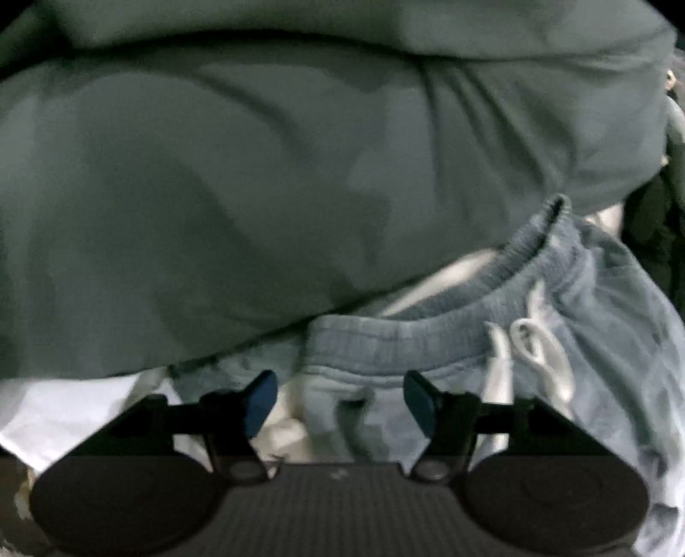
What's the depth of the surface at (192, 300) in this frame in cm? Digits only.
16.1
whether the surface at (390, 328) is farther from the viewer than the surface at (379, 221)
Yes
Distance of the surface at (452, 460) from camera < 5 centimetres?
No
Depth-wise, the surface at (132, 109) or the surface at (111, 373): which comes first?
surface at (132, 109)
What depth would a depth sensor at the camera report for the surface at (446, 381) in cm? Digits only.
25.0
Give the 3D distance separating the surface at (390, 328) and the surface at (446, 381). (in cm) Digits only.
6.6
